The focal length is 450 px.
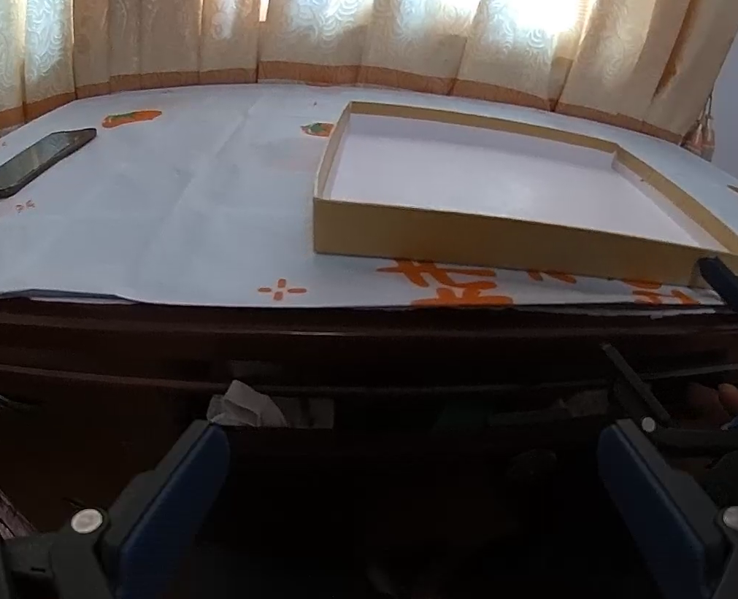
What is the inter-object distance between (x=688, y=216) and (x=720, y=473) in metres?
0.244

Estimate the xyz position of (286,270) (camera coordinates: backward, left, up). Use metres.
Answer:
(-0.198, 0.037, 0.013)

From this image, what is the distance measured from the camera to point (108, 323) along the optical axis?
0.557 ft

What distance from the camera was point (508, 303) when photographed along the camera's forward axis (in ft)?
0.611

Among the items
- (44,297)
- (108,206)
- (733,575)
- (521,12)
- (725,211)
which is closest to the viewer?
(733,575)

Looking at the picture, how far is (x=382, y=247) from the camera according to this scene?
0.210m

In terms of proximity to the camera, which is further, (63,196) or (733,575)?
(63,196)

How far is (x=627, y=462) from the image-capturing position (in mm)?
81

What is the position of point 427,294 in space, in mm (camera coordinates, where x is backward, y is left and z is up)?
(-186, -24, 2)

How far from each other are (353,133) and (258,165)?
0.117m

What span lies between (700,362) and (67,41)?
87.5 cm

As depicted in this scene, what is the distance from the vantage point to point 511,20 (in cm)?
55.0

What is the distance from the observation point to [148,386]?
0.650 ft

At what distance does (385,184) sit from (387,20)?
41.0cm

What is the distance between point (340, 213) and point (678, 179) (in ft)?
1.534

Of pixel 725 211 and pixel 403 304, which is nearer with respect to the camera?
pixel 403 304

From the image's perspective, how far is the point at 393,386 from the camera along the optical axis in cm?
20.7

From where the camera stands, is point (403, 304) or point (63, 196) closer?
point (403, 304)

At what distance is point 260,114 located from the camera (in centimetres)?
43.9

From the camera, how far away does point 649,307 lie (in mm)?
199

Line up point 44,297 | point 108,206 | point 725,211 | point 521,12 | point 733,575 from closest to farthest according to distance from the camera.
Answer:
1. point 733,575
2. point 44,297
3. point 108,206
4. point 725,211
5. point 521,12

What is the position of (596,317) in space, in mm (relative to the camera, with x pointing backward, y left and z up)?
(-197, -110, -9)

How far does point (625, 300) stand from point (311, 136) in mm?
293
